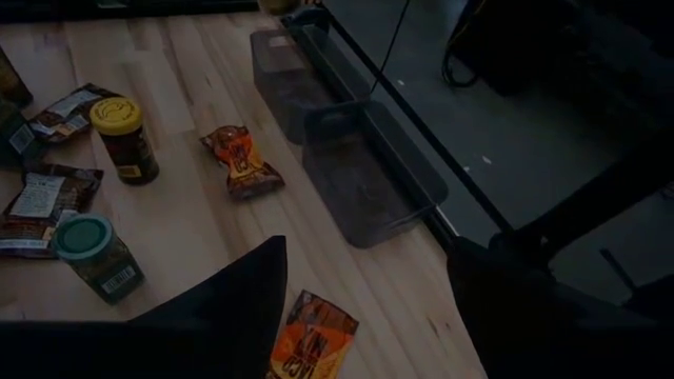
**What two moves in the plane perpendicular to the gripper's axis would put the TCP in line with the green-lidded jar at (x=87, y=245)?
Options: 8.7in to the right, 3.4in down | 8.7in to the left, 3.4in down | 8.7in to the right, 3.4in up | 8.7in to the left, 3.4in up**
8.7in to the left, 3.4in down

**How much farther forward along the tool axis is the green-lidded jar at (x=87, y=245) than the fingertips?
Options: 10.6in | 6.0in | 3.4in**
6.0in

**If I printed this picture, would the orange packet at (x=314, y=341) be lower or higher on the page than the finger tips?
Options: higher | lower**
lower

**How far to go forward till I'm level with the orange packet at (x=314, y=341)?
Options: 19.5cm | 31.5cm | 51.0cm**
19.5cm

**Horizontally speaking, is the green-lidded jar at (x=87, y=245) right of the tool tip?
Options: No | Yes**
No

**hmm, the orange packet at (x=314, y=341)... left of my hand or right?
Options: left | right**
left

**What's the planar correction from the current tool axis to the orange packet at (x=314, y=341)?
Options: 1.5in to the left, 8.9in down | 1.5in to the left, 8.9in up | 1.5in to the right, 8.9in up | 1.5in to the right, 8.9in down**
1.5in to the left, 8.9in down

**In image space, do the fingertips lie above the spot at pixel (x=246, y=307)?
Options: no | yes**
yes

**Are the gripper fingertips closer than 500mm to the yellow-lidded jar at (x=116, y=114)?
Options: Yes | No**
Yes

